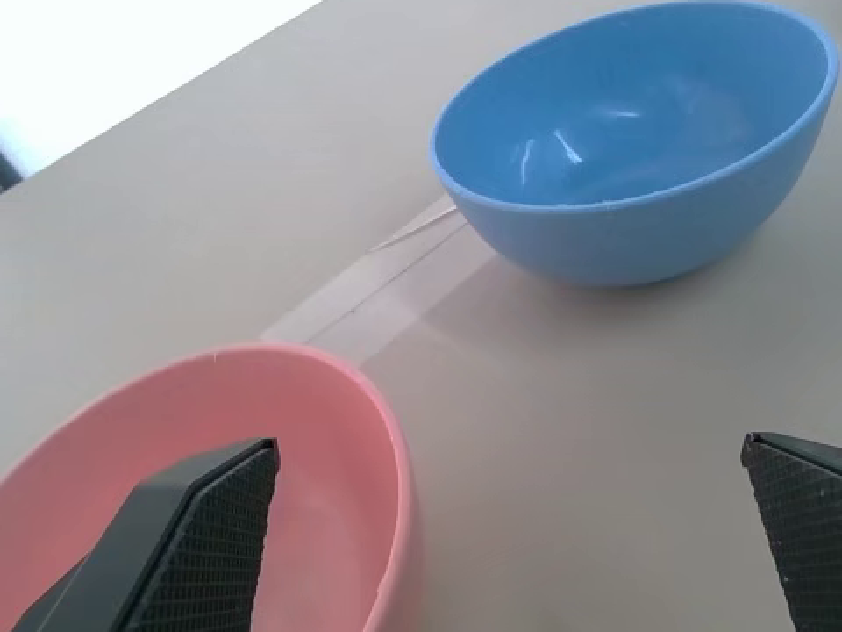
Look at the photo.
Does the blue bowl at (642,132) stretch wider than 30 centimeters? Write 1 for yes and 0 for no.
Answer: 0
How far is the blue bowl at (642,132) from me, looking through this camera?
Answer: Depth: 30.0 centimeters.
